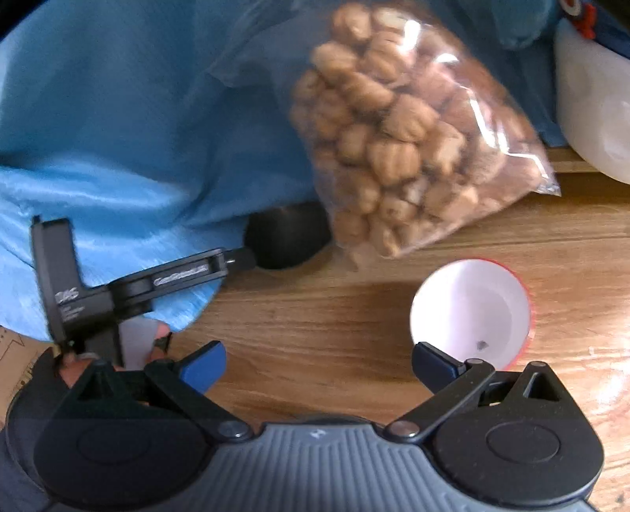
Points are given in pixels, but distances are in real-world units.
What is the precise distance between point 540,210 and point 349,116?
7.77 inches

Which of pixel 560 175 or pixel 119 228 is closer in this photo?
pixel 560 175

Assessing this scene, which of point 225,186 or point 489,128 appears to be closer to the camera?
point 489,128

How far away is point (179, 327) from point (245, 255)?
0.530 feet

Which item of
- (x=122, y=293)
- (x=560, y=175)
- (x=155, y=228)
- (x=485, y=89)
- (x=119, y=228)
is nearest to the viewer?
(x=485, y=89)

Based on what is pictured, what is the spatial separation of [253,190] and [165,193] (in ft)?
0.349

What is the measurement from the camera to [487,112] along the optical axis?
0.120 meters

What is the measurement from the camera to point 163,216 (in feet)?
1.007

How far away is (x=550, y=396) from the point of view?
6.2cm

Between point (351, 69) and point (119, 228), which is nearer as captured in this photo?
point (351, 69)

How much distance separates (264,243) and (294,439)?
254 mm

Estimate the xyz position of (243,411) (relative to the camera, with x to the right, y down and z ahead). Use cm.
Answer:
(-7.4, 13.6, 25.9)

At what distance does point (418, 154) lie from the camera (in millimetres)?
138

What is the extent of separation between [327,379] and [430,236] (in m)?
0.147

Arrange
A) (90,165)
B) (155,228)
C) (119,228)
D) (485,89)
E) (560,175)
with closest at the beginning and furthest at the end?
(485,89), (560,175), (90,165), (119,228), (155,228)

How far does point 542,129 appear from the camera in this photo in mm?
151

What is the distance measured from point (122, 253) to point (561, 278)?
1.453ft

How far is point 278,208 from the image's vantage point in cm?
29.3

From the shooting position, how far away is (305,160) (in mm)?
252

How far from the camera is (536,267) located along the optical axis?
190 mm

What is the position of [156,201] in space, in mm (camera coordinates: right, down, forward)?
(-182, -81, 287)

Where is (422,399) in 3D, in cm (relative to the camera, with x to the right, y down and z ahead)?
(7.8, 9.3, 19.4)

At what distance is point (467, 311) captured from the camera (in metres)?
0.192
